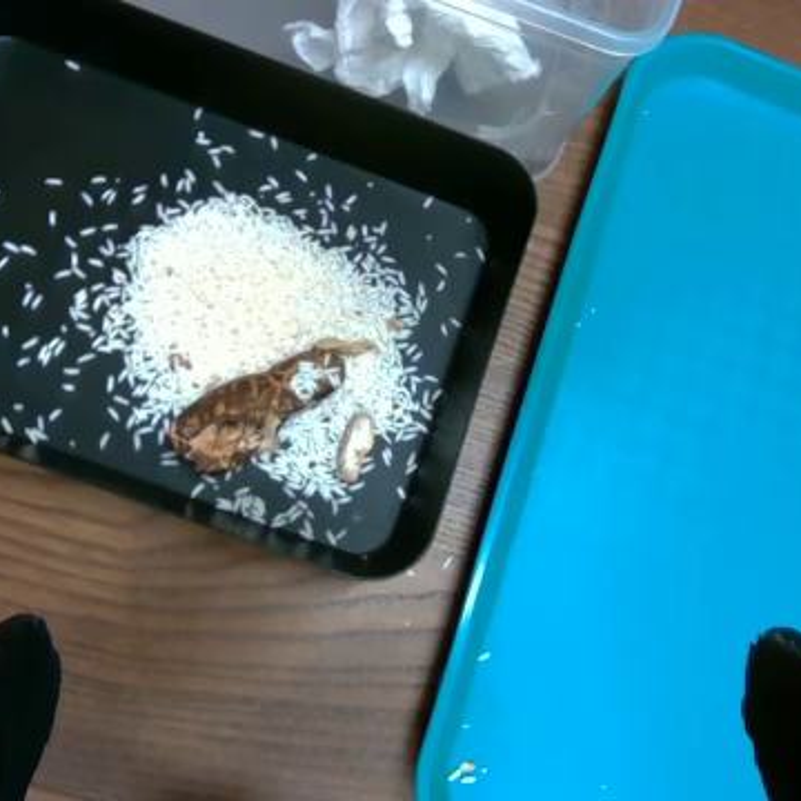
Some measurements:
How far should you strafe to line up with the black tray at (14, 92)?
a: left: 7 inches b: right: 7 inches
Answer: a: left: 7 inches
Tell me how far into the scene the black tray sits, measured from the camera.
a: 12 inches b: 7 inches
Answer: a: 12 inches
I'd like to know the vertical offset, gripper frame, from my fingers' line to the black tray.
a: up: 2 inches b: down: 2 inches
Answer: a: up: 2 inches
